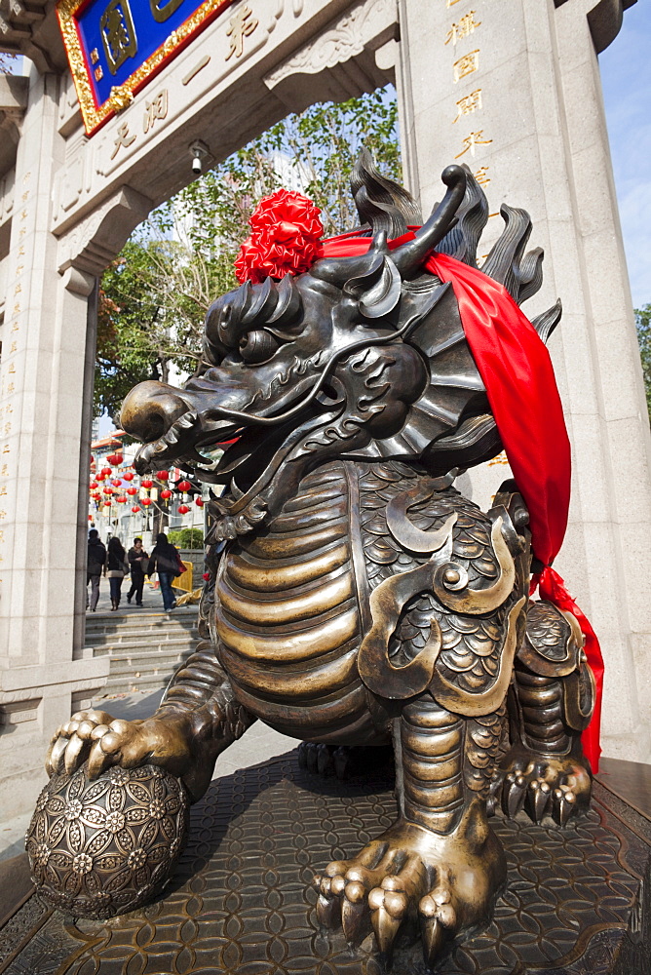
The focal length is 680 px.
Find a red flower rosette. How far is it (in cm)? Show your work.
Location: (280, 238)
Opposite edges: (243, 283), (308, 200)
Size in pixels = √((308 − 243)² + (283 − 200)²) = 105 px
Real size ≈ 23.1 cm
Distance from the camera = focal length × real size ÷ size in pixels = 680 × 23.1 ÷ 105 = 149.6 cm
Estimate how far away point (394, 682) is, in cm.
126.7
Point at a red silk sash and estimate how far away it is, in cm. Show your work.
Location: (517, 422)
Opposite edges: (412, 235), (595, 769)
Size in pixels = √((595 − 412)² + (769 − 235)²) = 564 px
Real size ≈ 125.2 cm
Distance from the camera = focal length × real size ÷ size in pixels = 680 × 125.2 ÷ 564 = 151.0 cm
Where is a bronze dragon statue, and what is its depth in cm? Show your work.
Location: (370, 564)
Opposite edges: (359, 160), (429, 961)
Size in pixels = √((429 − 359)² + (961 − 160)²) = 804 px
Real size ≈ 166.0 cm
Distance from the camera = focal length × real size ÷ size in pixels = 680 × 166.0 ÷ 804 = 140.4 cm
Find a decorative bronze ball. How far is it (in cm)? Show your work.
Location: (107, 838)
Opposite edges: (37, 885), (183, 788)
Size in pixels = √((183 − 37)² + (885 − 788)²) = 175 px
Real size ≈ 32.2 cm
Distance from the camera = focal length × real size ÷ size in pixels = 680 × 32.2 ÷ 175 = 125.1 cm
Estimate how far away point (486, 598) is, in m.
1.314
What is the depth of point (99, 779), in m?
1.293
